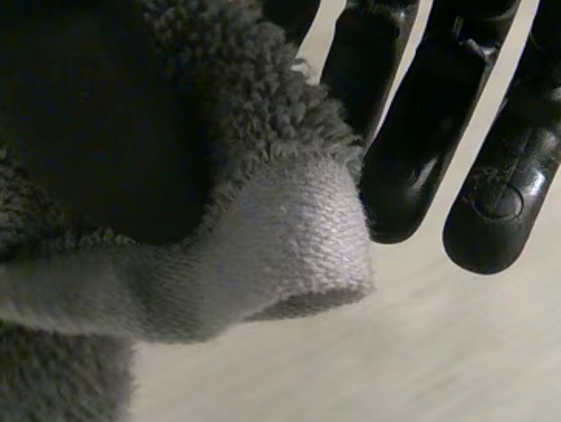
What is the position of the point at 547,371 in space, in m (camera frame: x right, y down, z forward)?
(0.272, 0.163, 0.600)

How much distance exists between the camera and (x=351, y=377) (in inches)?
21.57

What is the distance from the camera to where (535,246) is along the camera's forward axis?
0.65m

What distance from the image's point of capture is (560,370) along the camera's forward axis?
60.4 cm

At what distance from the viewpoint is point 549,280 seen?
63.8cm

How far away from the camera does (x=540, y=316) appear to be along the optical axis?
2.033 feet

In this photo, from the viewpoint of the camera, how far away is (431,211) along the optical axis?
0.63 meters

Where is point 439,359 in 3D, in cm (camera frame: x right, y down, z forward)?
(15.4, 14.3, 57.5)

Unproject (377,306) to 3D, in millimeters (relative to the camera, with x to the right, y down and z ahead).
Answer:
(94, 92, 578)

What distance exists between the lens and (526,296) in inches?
24.57

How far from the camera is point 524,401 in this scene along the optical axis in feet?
1.91

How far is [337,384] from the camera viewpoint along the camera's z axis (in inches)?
21.37
